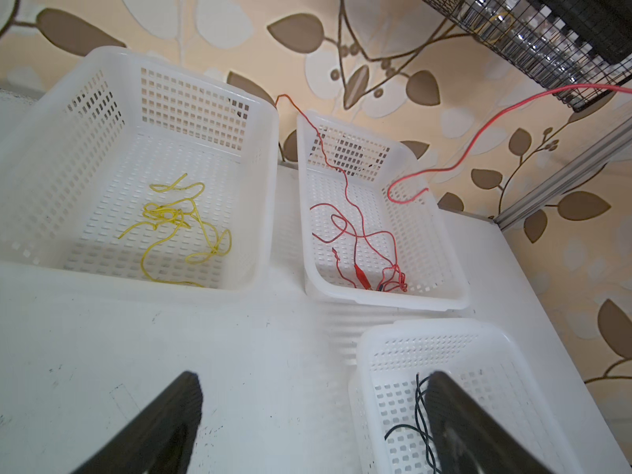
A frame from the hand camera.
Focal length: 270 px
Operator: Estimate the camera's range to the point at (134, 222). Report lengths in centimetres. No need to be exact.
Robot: Close to 36 centimetres.
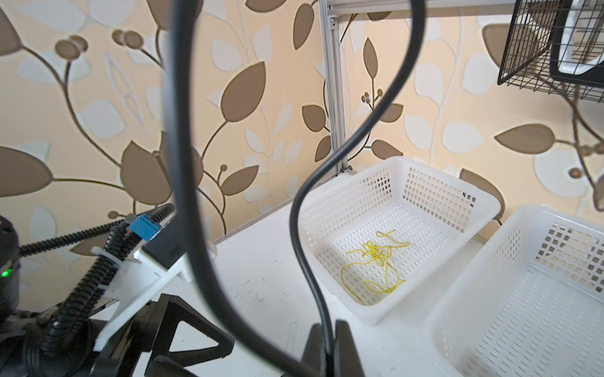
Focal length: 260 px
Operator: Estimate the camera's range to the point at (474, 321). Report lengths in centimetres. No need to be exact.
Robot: Close to 36 centimetres.
